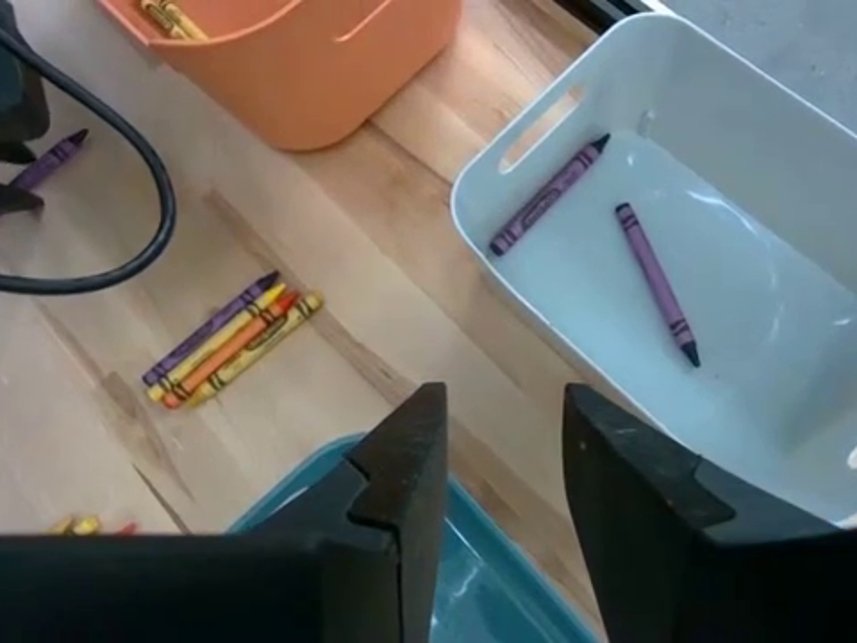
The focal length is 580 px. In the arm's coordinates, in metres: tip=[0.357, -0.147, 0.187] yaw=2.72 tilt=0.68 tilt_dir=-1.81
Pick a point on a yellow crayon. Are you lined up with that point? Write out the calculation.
Yellow crayon: pixel (307, 306)
Where the gripper would land, going straight down: (537, 471)
Gap right in the picture ≈ -0.120 m
Gap up in the picture ≈ 0.087 m
Picture right, in the arm's axes = (cos(yaw), sin(yaw)) = (cos(2.72), sin(2.72)) = (-0.912, 0.409)
Picture up, in the arm's axes = (-sin(yaw), cos(yaw)) = (-0.409, -0.912)
Move = gap right × picture right + gap up × picture up = -0.120 × (-0.912, 0.409) + 0.087 × (-0.409, -0.912) = (0.074, -0.128) m
New position = tip + move = (0.357, -0.147) + (0.074, -0.128) = (0.431, -0.275) m
Distance to move = √(0.074² + (-0.128)²) = 0.148 m
Lined up (within 0.02 m)? 0.148 ≥ 0.02, so no
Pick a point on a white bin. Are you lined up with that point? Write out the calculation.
White bin: pixel (850, 284)
Where the gripper would land, going straight down: (537, 471)
Gap right in the picture ≈ 0.158 m
Gap up in the picture ≈ 0.087 m
Picture right, in the arm's axes = (cos(yaw), sin(yaw)) = (cos(2.72), sin(2.72)) = (-0.912, 0.409)
Picture up, in the arm's axes = (-sin(yaw), cos(yaw)) = (-0.409, -0.912)
Move = gap right × picture right + gap up × picture up = 0.158 × (-0.912, 0.409) + 0.087 × (-0.409, -0.912) = (-0.180, -0.015) m
New position = tip + move = (0.357, -0.147) + (-0.180, -0.015) = (0.177, -0.162) m
Distance to move = √((-0.180)² + (-0.015)²) = 0.181 m
Lined up (within 0.02 m)? 0.181 ≥ 0.02, so no
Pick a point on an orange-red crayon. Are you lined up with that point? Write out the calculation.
Orange-red crayon: pixel (184, 390)
Where the gripper would land, going straight down: (537, 471)
Gap right in the picture ≈ -0.184 m
Gap up in the picture ≈ 0.041 m
Picture right, in the arm's axes = (cos(yaw), sin(yaw)) = (cos(2.72), sin(2.72)) = (-0.912, 0.409)
Picture up, in the arm's axes = (-sin(yaw), cos(yaw)) = (-0.409, -0.912)
Move = gap right × picture right + gap up × picture up = -0.184 × (-0.912, 0.409) + 0.041 × (-0.409, -0.912) = (0.151, -0.113) m
New position = tip + move = (0.357, -0.147) + (0.151, -0.113) = (0.508, -0.260) m
Distance to move = √(0.151² + (-0.113)²) = 0.189 m
Lined up (within 0.02 m)? 0.189 ≥ 0.02, so no
